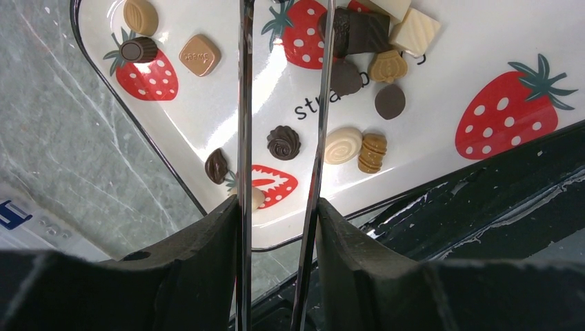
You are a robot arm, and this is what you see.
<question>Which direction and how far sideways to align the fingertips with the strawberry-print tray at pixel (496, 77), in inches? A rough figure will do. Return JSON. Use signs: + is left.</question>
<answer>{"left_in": -6}</answer>
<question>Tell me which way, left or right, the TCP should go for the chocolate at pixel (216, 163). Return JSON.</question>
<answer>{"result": "left"}</answer>
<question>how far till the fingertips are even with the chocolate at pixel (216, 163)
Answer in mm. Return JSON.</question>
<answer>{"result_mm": 89}</answer>
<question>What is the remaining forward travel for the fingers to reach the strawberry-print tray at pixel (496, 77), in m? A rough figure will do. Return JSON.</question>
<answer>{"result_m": 0.11}</answer>
